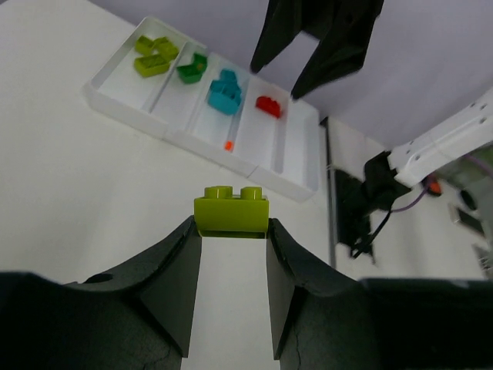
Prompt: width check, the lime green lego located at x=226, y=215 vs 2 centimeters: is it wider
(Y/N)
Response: Y

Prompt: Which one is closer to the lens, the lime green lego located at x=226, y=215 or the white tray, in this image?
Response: The lime green lego is the nearer one.

